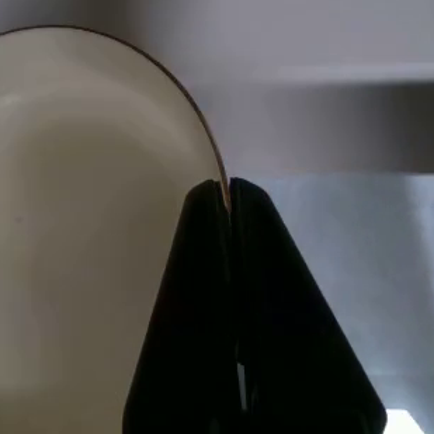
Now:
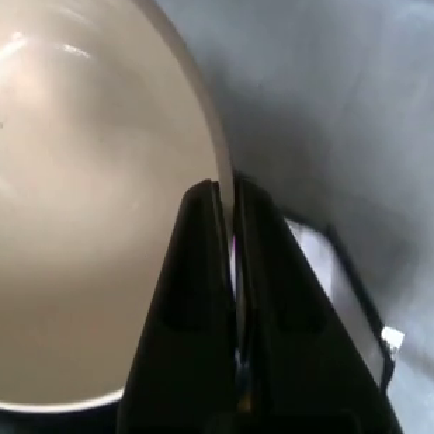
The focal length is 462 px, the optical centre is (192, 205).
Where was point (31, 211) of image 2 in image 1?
out of view
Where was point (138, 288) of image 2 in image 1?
out of view
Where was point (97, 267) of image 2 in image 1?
out of view
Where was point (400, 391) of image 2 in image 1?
out of view
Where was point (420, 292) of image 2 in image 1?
out of view
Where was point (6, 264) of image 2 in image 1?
out of view
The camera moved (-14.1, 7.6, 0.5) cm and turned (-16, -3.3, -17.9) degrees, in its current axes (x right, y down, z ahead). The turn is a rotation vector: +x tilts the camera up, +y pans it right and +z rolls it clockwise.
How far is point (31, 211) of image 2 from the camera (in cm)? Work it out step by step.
In image 1: out of view, so can't triangulate
Depth: about 18.6 cm
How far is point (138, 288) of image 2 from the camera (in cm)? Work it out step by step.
In image 1: out of view, so can't triangulate
Depth: about 16.5 cm
